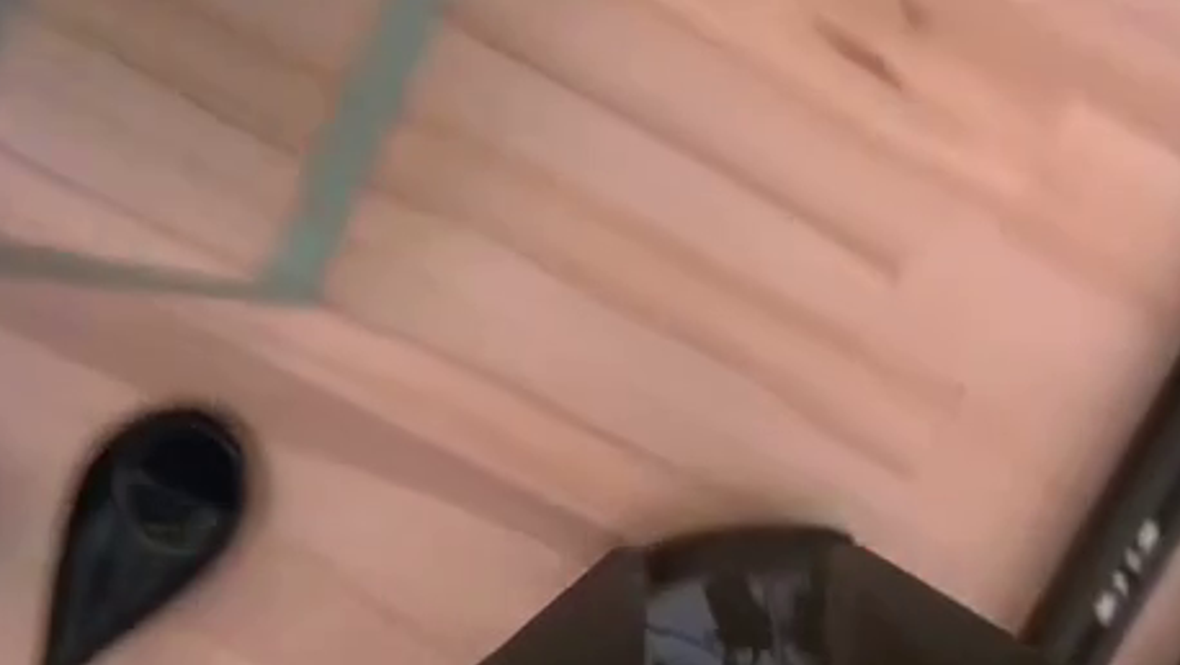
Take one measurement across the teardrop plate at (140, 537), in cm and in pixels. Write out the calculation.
Actual size ≈ 4.4 cm
Opposite edges: (76, 490), (171, 599)
Apparent size = √((171 - 76)² + (599 - 490)²) = 145 px
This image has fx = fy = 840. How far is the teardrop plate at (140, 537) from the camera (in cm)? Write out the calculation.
Distance from the camera = focal length × actual size / apparent size = 840 × 4.4 / 145 = 25.5 cm
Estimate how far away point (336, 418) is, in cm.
25.8
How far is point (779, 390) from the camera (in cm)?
25.8
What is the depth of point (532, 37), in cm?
24.5
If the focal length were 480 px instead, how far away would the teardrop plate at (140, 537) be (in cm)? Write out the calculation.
Distance from the camera = focal length × actual size / apparent size = 480 × 4.4 / 145 = 14.6 cm
